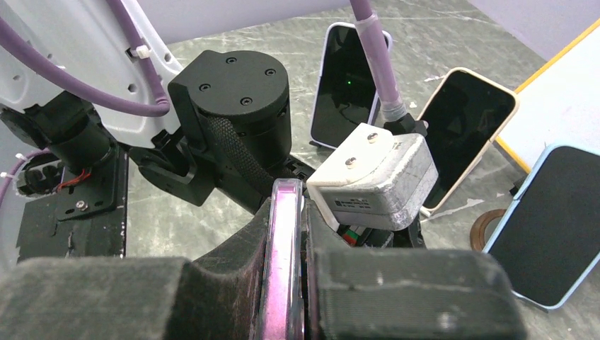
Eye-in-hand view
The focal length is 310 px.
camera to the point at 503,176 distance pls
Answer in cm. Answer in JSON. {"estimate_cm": 39.7}
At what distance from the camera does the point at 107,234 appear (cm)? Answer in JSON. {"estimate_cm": 37.1}
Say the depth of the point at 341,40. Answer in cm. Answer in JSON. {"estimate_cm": 34.4}
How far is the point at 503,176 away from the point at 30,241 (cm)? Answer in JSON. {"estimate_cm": 59.6}
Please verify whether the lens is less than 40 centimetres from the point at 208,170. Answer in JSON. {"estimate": true}
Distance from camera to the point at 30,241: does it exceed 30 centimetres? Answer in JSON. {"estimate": true}
